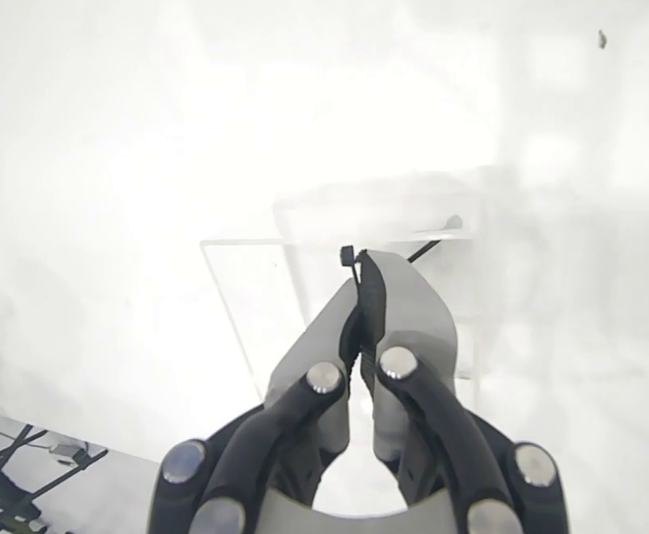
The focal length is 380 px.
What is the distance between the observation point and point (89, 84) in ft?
0.563

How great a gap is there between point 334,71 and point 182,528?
130 millimetres

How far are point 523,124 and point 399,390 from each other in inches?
3.57

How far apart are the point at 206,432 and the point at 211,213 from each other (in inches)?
7.26

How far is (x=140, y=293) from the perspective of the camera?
23.0cm

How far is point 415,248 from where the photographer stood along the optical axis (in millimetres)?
139

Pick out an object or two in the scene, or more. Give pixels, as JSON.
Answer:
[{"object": "zip tie", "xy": [349, 255]}]

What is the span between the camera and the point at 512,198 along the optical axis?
115 mm

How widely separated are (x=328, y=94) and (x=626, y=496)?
21.9 cm

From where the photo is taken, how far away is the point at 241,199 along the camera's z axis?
0.165 metres

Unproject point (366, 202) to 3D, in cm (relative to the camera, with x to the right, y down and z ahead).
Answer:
(1.9, -2.5, 14.0)

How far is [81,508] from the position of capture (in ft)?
10.345

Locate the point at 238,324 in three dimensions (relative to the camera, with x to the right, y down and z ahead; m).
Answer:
(-0.044, 0.031, 0.205)

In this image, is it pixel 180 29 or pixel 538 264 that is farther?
pixel 180 29

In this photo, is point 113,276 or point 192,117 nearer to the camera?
point 192,117

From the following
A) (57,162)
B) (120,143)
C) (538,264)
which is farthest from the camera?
(57,162)

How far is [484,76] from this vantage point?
0.105m

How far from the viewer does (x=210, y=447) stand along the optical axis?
0.226 feet
